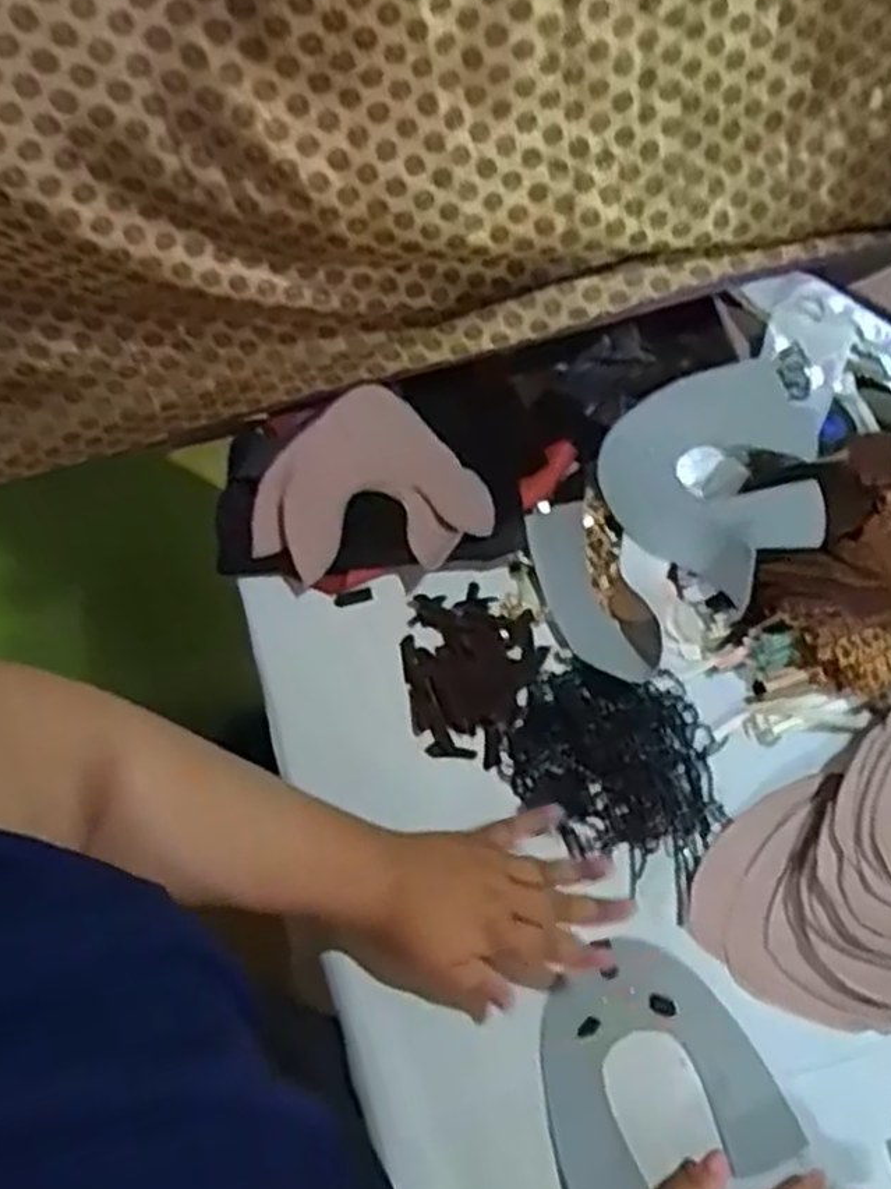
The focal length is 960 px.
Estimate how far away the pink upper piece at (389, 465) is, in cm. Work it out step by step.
Endpoints: (252, 510), (496, 510)
Actual size ≈ 19.9 cm
Size in pixels = 496 − 252 = 244 px
Depth = focal length × actual size / size in pixels = 960 × 19.9 / 244 = 78.3 cm
